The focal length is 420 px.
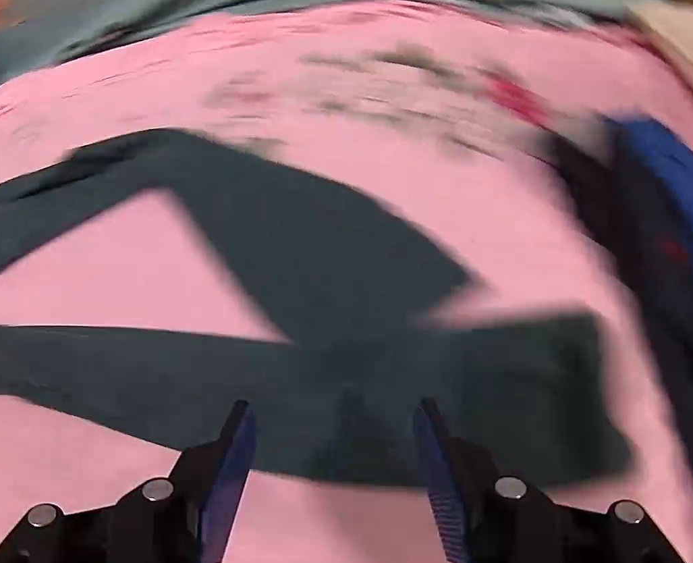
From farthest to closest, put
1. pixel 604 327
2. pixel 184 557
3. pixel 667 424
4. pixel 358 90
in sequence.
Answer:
pixel 358 90 → pixel 604 327 → pixel 667 424 → pixel 184 557

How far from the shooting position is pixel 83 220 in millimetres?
292

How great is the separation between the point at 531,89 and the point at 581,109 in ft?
0.199

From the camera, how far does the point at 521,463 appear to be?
16.7cm

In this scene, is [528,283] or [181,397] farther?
[528,283]

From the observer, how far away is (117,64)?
45.3 centimetres

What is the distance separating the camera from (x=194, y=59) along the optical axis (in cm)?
42.8

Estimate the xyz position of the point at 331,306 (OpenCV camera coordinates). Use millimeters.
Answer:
(-8, 13, 227)

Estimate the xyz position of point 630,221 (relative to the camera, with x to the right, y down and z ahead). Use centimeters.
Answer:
(18.6, -4.2, 22.5)

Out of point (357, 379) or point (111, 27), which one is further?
point (111, 27)

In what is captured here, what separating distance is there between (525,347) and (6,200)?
18.72 inches

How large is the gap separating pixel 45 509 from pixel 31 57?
79.1 centimetres

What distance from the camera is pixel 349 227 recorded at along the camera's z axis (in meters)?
0.261

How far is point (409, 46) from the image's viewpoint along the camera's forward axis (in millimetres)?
404

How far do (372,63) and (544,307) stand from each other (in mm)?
301

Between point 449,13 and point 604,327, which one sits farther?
point 449,13

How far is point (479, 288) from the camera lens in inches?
9.12

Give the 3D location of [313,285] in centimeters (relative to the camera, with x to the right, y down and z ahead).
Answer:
(-1.9, 0.2, 23.6)

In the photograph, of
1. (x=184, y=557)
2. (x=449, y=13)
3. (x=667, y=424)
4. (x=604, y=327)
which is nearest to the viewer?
(x=184, y=557)

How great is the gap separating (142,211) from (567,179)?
0.318 m

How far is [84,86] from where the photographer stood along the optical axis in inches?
17.54

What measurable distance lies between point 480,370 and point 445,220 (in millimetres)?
106

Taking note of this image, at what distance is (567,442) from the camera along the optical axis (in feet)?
0.561
